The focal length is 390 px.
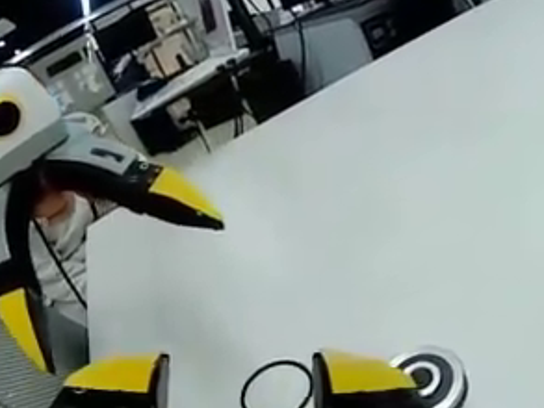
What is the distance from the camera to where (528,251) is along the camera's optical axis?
0.695 feet

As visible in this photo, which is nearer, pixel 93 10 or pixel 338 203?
pixel 338 203

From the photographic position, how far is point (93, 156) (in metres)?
0.235

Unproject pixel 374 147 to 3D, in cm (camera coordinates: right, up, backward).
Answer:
(11.5, 6.2, -42.7)

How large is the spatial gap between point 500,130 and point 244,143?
0.403 m

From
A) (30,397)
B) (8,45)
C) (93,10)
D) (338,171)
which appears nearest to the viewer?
(30,397)

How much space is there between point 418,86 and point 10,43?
5.261 metres

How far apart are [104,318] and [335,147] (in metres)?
0.323

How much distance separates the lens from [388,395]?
3.26 inches

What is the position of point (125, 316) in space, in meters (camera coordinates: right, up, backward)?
(-0.132, -0.106, -0.334)

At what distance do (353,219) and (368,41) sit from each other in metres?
1.931

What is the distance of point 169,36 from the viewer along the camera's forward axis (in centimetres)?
354.5

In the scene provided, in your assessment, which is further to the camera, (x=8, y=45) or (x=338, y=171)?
(x=8, y=45)

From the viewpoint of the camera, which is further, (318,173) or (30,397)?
(318,173)

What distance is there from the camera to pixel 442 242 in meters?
0.258

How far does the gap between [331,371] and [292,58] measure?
101.10 inches

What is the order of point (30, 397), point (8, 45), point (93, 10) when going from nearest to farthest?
point (30, 397)
point (8, 45)
point (93, 10)

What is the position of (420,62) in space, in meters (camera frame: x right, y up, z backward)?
(0.266, 0.242, -0.626)

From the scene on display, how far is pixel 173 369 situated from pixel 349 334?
0.124 metres

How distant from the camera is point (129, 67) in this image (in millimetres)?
3362

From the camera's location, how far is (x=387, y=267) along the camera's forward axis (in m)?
0.264

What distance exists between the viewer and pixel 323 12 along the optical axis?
2.221 meters

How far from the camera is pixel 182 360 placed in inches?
10.21
